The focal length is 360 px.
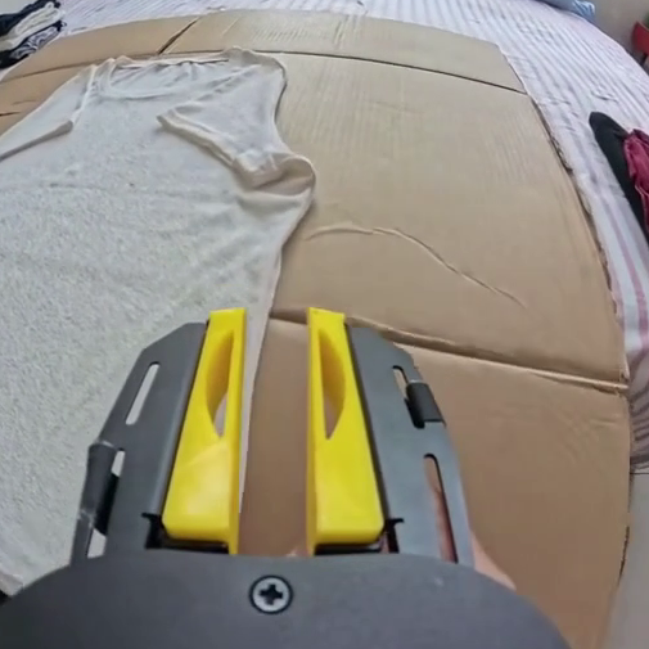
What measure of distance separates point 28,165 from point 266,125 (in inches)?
17.90

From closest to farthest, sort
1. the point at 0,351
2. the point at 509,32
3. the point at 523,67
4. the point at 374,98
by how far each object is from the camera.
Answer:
the point at 0,351, the point at 374,98, the point at 523,67, the point at 509,32

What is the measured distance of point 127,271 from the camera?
389 millimetres

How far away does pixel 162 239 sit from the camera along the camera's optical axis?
41.4cm

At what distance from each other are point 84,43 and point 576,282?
4.951ft

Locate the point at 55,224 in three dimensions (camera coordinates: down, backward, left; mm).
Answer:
(-147, -419, 386)

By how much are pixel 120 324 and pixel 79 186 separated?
0.931ft

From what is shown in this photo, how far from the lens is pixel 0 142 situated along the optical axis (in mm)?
517

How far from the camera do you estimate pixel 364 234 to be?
44.2 cm

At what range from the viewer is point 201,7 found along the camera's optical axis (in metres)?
1.014

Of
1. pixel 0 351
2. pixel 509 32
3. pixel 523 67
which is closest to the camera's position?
pixel 0 351

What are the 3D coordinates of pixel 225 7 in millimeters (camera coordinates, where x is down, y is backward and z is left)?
(-1179, -998, 323)

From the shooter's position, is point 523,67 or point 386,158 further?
point 523,67

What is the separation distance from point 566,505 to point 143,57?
1.206m

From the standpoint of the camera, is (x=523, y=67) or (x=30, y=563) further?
(x=523, y=67)

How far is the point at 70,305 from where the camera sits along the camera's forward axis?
1.190 ft

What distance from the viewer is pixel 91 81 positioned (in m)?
0.621

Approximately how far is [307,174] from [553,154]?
491 mm

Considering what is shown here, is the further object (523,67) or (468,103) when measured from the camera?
(523,67)

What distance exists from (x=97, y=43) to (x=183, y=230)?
3.420 feet

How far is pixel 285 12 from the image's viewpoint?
2.862 feet

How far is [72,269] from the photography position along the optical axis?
38.6 centimetres

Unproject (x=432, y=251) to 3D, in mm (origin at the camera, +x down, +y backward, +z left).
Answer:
(-90, -439, -136)
